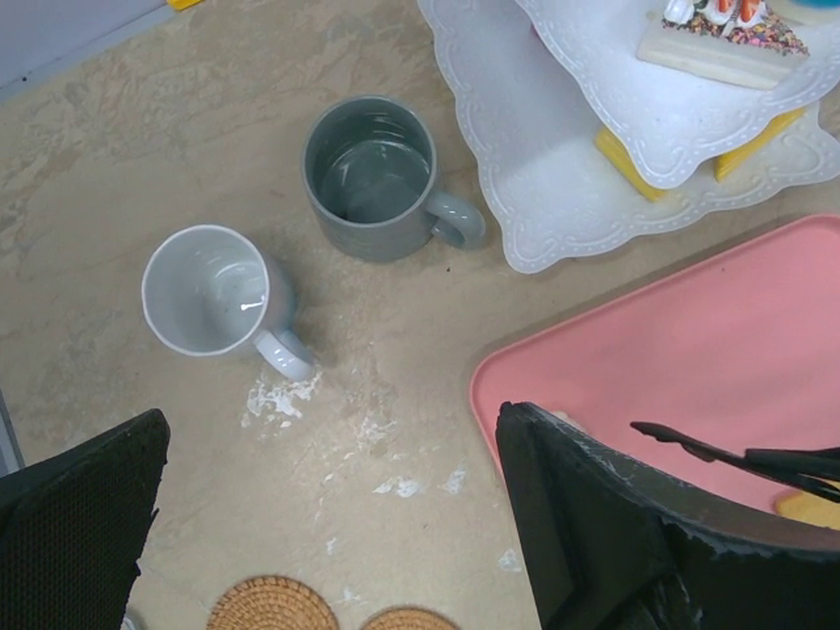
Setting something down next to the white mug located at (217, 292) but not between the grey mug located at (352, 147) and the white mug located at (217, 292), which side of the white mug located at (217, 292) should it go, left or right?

left

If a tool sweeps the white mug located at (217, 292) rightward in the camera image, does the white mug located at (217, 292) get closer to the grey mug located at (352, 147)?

yes

